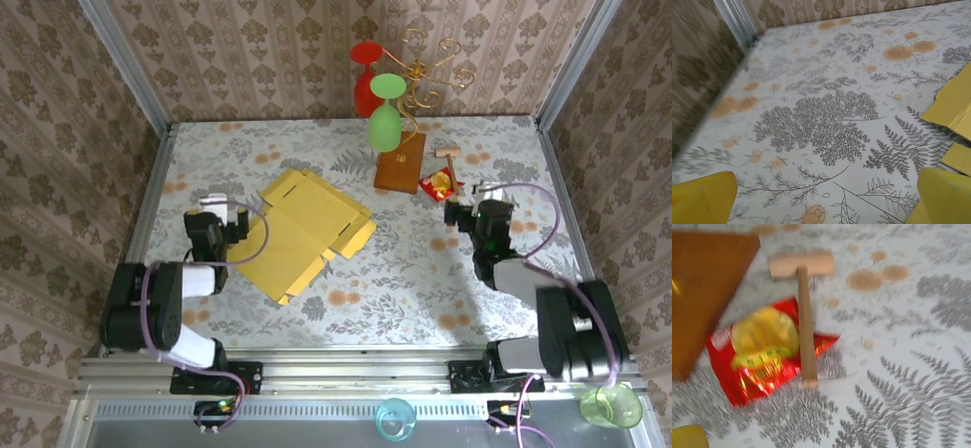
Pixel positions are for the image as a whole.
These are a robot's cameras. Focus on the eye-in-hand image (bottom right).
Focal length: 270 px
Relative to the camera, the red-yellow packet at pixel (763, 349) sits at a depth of 0.22 m.
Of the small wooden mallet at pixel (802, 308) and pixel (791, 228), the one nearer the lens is the small wooden mallet at pixel (802, 308).
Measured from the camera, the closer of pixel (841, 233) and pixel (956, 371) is pixel (956, 371).
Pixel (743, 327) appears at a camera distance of 0.24 m.
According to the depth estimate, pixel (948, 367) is 0.23 m from the camera.
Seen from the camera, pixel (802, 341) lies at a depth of 0.22 m.
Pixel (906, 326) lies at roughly 0.26 m from the camera.
